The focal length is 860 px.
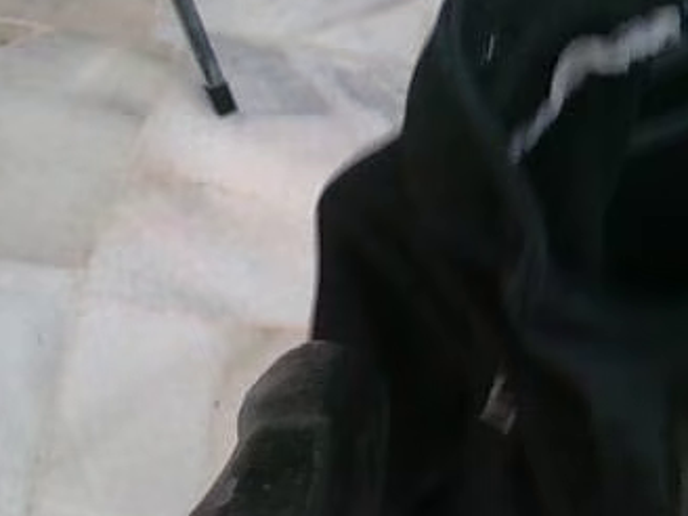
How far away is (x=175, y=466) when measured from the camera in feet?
2.51

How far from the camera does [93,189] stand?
0.93 m

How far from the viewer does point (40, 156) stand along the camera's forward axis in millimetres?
950

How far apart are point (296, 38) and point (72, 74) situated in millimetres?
246

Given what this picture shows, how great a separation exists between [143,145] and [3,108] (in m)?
0.16

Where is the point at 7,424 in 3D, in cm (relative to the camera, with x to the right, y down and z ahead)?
(-29.5, 14.9, 79.4)

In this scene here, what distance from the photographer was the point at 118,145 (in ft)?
3.13

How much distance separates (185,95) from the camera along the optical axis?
98.6 centimetres

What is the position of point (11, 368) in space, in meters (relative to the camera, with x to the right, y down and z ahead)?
(-0.300, 0.102, 0.824)

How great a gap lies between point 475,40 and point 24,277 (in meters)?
0.82

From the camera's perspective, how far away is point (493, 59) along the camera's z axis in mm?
118

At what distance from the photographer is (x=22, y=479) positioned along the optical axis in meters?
0.77

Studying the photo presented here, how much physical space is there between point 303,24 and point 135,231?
1.064 ft

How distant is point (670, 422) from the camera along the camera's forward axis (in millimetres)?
87

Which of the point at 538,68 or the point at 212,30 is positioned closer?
the point at 538,68

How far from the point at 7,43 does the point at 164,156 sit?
9.46 inches

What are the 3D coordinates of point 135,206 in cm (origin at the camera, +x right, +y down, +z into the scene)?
(-20.7, -4.9, 91.2)

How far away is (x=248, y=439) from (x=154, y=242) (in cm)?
83.2

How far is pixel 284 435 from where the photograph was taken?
0.242ft
